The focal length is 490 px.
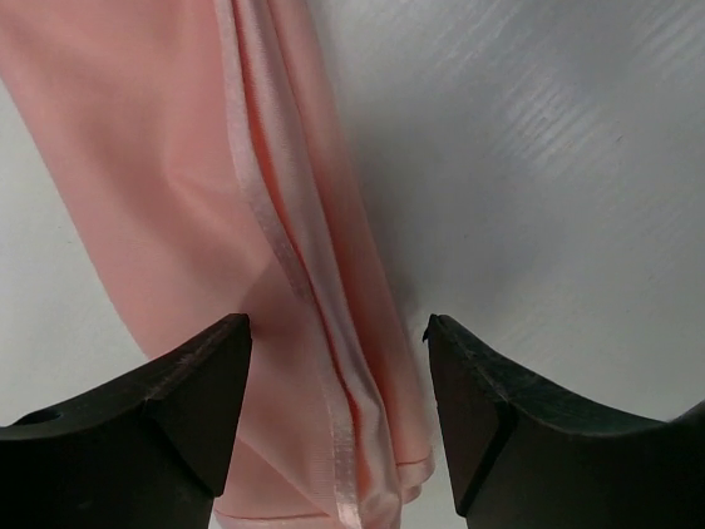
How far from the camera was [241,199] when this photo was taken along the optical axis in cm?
14.0

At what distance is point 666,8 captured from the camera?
0.131m

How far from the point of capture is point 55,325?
0.185 metres

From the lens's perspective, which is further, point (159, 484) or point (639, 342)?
point (639, 342)

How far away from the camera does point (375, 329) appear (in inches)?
6.29

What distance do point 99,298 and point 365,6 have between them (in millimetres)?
135

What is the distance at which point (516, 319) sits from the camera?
16.8cm

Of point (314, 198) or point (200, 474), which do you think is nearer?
point (200, 474)

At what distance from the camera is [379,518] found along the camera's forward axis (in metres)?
0.166

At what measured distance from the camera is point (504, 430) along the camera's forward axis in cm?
7.3

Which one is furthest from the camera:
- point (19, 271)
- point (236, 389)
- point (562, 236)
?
point (19, 271)

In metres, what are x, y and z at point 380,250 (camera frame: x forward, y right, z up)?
(0.163, 0.009, 0.005)

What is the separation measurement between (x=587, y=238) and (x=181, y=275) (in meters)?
0.129

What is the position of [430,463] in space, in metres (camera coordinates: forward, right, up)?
(0.178, 0.029, -0.073)

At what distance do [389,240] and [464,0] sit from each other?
0.073 metres

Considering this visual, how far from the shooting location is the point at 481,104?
144mm

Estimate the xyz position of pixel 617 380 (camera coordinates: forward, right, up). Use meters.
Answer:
(0.174, 0.095, -0.042)

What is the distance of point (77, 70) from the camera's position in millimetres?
137

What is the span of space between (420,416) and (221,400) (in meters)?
0.082

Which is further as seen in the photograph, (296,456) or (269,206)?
(296,456)

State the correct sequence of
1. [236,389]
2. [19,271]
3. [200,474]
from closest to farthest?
[200,474]
[236,389]
[19,271]

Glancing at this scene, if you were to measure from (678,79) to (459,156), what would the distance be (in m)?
0.064

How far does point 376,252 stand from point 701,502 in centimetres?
12.3
